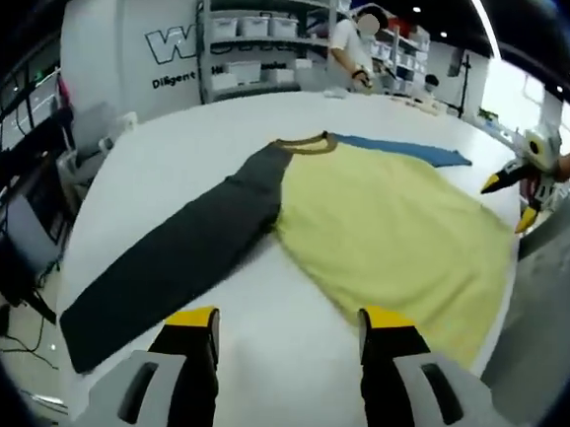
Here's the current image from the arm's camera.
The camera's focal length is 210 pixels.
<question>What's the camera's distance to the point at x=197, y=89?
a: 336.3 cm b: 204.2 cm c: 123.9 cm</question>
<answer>b</answer>
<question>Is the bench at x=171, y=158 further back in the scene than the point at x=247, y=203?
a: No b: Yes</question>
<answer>b</answer>
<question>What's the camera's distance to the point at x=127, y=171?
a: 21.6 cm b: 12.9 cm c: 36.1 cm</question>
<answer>c</answer>
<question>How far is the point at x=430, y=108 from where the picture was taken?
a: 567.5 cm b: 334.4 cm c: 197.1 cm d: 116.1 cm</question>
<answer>d</answer>
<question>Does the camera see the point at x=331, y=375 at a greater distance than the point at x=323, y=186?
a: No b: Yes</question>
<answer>a</answer>
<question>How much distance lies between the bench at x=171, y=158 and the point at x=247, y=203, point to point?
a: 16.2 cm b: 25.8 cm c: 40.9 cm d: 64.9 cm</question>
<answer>b</answer>
